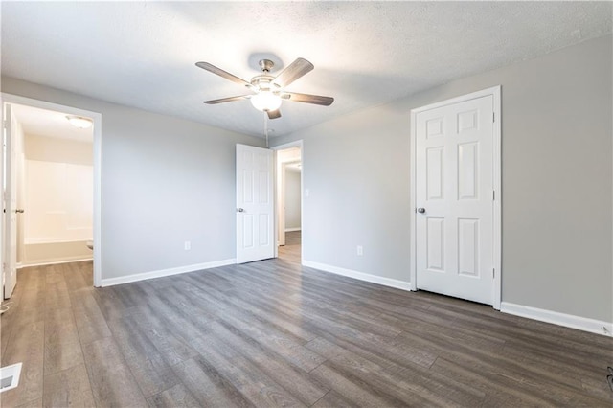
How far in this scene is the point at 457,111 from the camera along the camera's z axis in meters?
2.71

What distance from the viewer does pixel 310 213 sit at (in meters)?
4.26

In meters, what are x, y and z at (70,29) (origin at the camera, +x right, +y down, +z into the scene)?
(-1.74, -1.28, 1.89)

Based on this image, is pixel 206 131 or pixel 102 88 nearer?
pixel 102 88

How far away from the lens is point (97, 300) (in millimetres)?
2736

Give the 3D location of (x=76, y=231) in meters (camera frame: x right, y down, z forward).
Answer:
(-4.71, 0.56, 5.26)

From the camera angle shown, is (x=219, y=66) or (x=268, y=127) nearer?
(x=219, y=66)

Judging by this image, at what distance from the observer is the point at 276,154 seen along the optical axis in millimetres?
5004

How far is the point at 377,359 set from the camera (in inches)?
66.2

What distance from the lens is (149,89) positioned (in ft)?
9.45

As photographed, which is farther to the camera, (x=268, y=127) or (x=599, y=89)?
(x=268, y=127)

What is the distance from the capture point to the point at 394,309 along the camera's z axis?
2.50 metres

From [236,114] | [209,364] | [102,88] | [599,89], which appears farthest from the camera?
[236,114]

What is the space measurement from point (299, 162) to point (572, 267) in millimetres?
6137

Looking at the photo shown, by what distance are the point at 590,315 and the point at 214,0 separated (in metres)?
3.58

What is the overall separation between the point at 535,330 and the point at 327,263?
246 centimetres

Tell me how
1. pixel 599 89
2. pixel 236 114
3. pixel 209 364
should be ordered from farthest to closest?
pixel 236 114
pixel 599 89
pixel 209 364

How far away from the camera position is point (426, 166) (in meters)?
2.93

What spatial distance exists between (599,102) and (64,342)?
445cm

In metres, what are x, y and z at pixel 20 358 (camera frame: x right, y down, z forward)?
(-1.87, 1.01, 1.68)

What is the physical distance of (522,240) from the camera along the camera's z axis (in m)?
2.34

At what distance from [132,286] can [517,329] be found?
13.2 ft

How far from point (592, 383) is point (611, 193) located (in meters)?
1.40
